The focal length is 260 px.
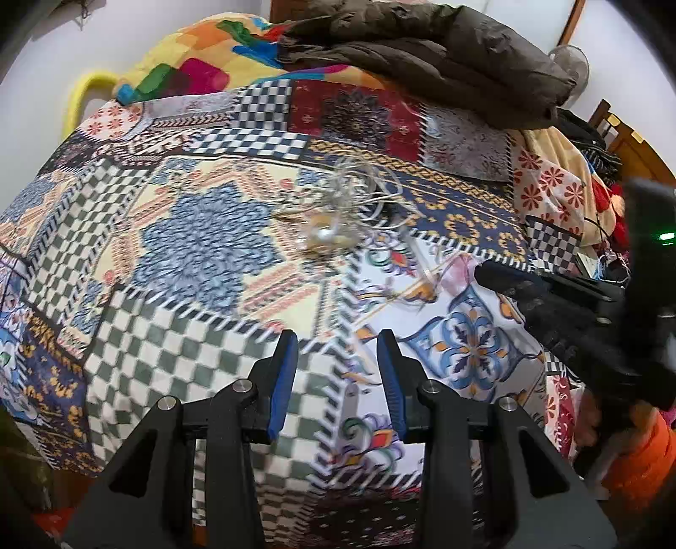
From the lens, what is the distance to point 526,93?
200 millimetres

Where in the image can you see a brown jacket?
(431, 55)

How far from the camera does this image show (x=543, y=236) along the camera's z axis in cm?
30.6

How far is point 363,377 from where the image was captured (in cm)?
15.9

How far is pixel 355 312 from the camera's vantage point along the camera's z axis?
0.18 meters

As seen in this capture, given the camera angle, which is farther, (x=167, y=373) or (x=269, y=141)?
(x=269, y=141)

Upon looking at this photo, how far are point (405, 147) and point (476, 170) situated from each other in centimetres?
11.8

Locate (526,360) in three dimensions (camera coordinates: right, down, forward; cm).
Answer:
(17.0, 8.0, 17.9)

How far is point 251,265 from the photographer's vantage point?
18.8cm

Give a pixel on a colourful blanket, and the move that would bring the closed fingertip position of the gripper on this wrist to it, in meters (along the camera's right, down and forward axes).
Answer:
(190,76), offset (-0.299, -0.432, 0.219)

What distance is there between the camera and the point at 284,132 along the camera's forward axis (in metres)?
0.28

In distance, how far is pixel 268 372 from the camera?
8.7 cm

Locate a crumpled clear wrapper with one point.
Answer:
(327, 235)

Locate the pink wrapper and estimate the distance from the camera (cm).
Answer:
(454, 270), 21.4 cm

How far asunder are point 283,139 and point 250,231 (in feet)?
0.46

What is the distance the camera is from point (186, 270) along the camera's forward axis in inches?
6.95

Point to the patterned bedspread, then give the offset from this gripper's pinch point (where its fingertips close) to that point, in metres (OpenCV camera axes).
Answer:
[199, 237], offset (-0.115, -0.064, 0.063)

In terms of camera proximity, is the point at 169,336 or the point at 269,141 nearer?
the point at 169,336

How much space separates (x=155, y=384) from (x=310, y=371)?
0.11 m

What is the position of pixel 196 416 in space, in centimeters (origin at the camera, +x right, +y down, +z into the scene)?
(-4.5, 4.6, 6.4)

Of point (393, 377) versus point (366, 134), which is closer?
point (393, 377)

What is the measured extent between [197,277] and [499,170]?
42.2cm
